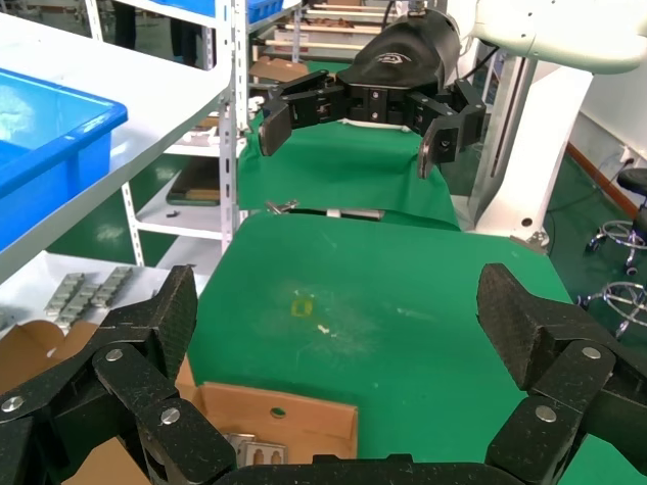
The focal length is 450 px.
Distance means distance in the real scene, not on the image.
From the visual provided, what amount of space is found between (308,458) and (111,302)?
540 millimetres

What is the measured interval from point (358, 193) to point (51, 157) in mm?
1149

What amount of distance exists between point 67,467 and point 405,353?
561 mm

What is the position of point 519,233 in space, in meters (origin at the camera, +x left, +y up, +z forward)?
(-0.856, 0.040, 1.977)

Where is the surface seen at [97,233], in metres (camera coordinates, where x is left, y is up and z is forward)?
(1.120, 0.046, 2.152)

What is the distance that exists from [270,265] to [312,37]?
2318 mm

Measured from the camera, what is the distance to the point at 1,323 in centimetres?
75.8

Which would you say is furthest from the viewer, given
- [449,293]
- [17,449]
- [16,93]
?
[449,293]

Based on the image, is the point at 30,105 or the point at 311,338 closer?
the point at 30,105

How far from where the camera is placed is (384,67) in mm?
330

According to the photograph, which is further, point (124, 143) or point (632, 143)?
point (632, 143)

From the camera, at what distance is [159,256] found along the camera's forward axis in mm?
1973

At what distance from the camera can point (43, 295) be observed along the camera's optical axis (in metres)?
0.839

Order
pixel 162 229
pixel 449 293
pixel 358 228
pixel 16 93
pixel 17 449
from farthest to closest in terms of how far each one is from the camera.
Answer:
pixel 162 229 > pixel 358 228 > pixel 449 293 > pixel 16 93 > pixel 17 449

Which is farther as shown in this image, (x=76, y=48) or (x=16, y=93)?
(x=76, y=48)

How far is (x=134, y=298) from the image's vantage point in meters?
0.847

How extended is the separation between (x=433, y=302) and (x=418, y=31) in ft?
1.514

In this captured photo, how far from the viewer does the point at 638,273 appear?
7.593 feet

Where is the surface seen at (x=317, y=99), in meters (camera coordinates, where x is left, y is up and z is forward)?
(0.005, 0.103, 0.322)

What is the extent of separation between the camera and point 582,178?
3344 mm

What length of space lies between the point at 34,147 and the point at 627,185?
2.525 metres

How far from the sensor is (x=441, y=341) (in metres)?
0.648

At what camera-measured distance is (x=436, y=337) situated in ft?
2.141
